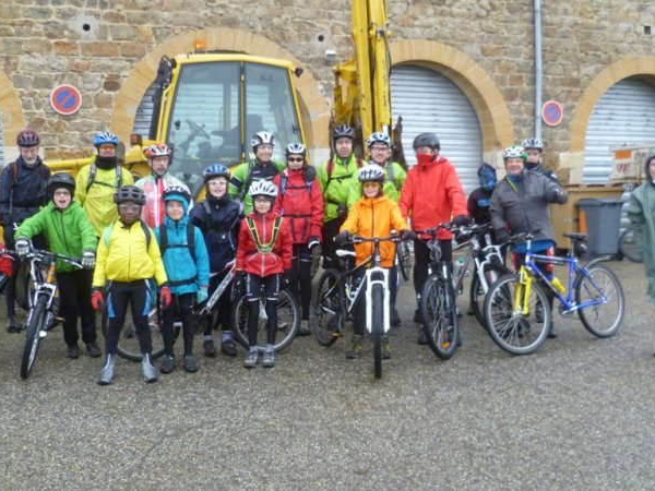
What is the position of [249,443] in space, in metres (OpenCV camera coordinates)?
(-0.45, 1.14, 3.87)

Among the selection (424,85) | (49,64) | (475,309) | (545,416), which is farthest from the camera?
(424,85)

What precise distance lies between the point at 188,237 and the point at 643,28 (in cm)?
1252

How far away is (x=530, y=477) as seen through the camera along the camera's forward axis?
11.1ft

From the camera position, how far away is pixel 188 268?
209 inches

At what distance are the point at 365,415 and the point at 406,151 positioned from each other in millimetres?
9591

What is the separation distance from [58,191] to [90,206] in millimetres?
731

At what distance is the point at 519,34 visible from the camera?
13.1 metres

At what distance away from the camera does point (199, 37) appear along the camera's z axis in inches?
436

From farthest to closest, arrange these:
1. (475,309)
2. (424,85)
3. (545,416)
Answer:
(424,85)
(475,309)
(545,416)

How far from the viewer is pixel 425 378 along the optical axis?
504cm

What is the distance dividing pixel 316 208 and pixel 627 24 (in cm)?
1095

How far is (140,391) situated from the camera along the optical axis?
484 cm

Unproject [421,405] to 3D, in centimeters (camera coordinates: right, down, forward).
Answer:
(63, 106, 445)

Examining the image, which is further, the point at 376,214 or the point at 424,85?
the point at 424,85

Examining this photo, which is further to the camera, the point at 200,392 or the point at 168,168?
the point at 168,168

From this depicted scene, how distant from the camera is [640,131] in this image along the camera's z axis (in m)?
15.0

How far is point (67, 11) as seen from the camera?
10523 millimetres

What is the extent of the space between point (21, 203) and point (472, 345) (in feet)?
14.1

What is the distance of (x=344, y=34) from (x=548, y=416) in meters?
9.16

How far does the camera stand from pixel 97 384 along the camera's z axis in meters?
5.00

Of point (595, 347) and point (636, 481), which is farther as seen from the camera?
point (595, 347)

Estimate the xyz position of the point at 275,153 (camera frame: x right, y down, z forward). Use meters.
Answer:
(-0.56, -1.00, 7.26)
